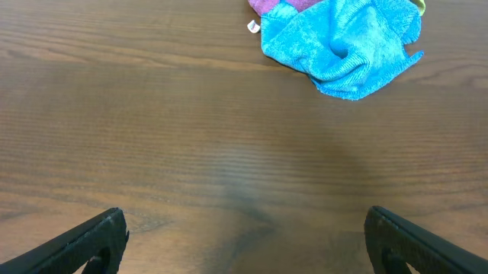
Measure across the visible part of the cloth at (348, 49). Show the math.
Real size ≈ 17.3 cm
Opposite edges: (262, 49), (404, 49)
Size in the image = 404 - 262 = 142 px
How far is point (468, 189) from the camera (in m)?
0.221
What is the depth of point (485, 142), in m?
0.252
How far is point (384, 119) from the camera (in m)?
0.264
